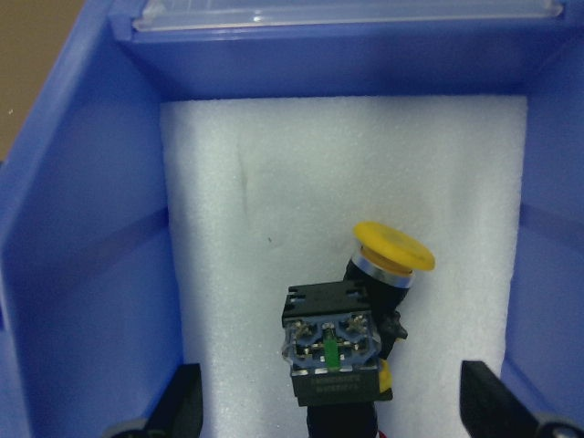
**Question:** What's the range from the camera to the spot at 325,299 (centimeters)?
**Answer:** The spot at 325,299 sits about 16.4 cm away.

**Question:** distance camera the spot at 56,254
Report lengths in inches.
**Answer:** The depth is 5.0 in.

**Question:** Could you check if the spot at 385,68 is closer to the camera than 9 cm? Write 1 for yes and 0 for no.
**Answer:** 0

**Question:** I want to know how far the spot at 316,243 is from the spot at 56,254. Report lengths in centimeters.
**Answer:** About 11.6 cm apart.

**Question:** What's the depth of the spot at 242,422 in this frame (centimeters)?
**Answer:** Close to 22.7 cm.

